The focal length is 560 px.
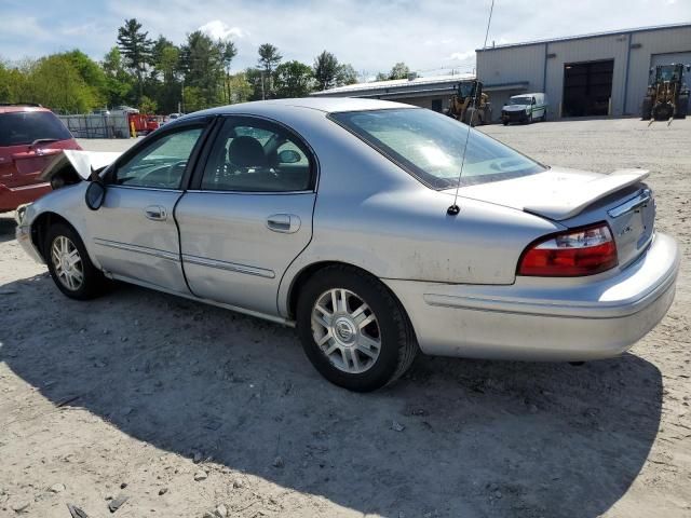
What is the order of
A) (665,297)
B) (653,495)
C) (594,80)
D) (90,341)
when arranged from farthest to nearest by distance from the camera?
1. (594,80)
2. (90,341)
3. (665,297)
4. (653,495)

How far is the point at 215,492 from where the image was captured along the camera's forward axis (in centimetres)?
242

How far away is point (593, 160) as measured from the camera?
43.1 feet

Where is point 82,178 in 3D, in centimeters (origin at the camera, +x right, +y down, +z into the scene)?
(-211, -65, 448)

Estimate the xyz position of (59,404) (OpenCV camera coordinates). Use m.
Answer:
(-1.63, 0.83, 3.18)

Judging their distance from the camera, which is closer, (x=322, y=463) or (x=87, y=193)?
(x=322, y=463)

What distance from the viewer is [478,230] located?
8.19ft

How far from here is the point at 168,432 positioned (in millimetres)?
2867

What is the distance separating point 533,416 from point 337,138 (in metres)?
1.79

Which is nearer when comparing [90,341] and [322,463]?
[322,463]

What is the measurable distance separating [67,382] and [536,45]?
1855 inches

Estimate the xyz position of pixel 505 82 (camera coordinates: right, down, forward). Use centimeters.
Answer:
(1316, -1449, 4581)

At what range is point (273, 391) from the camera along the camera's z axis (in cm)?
321

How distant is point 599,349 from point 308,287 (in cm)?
150

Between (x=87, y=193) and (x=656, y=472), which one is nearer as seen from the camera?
(x=656, y=472)

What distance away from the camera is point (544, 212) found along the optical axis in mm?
2436

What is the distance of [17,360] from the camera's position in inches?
147

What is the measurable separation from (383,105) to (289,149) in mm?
849

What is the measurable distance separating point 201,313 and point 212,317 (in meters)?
0.14

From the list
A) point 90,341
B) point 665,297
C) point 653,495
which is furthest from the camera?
point 90,341

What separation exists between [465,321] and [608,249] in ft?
2.30

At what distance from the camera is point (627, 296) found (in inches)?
96.0

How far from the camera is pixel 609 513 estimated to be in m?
2.17
